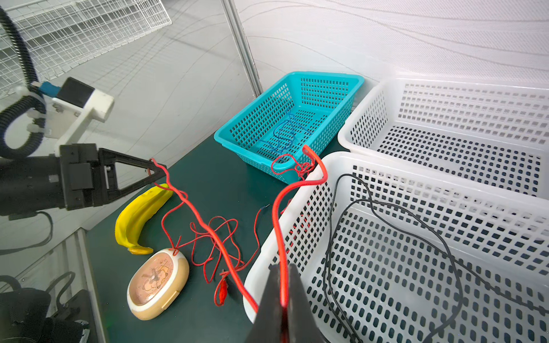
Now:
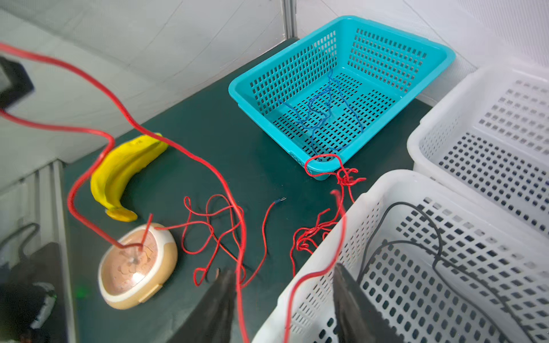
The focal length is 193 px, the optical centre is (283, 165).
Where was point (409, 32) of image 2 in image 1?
[334, 72]
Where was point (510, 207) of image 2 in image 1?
[430, 165]
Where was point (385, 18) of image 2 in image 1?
[316, 67]
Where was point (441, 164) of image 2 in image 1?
[378, 150]
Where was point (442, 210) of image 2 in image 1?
[365, 170]
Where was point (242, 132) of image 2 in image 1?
[230, 168]
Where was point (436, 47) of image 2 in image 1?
[352, 77]
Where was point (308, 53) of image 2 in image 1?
[269, 101]
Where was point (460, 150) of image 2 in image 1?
[390, 138]
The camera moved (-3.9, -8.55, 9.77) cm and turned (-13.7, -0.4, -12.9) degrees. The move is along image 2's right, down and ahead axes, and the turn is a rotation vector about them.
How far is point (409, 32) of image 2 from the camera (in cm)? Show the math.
In image 1: (334, 72)
Lens distortion: small, but non-square pixels can throw off triangulation
Depth: about 40.1 cm
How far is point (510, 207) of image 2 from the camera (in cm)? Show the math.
In image 1: (430, 165)
Lens distortion: small
With the camera's turn undone = (430, 165) rotated by (13.7, 0.4, 12.9) degrees = (435, 152)
Disparity in x = 435 - 510 = -75 px
Pixels from centre = 435 - 283 = 152 px
Depth = (focal length * move right - pixels from centre * move ahead) / disparity = (193 * (-3.9) - 152 * 9.77) / (-75) = (-752.7 - 1485.04) / (-75) = -2237.74 / (-75) = 29.8 cm
